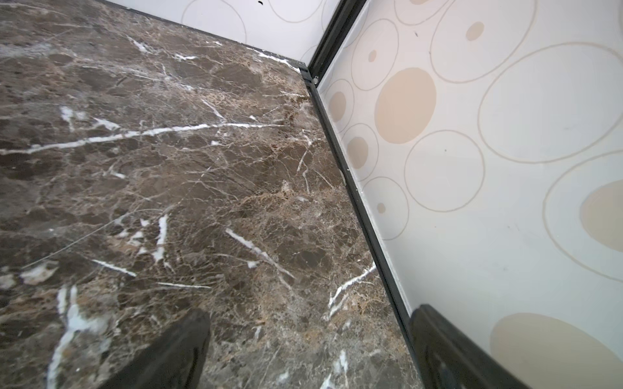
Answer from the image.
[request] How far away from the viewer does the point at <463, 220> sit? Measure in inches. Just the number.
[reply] 11.1
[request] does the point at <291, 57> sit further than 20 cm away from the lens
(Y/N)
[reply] Y
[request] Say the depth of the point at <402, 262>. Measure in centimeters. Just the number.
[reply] 35.4
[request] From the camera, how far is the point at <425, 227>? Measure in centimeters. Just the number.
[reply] 32.3
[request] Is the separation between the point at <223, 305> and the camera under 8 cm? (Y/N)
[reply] N
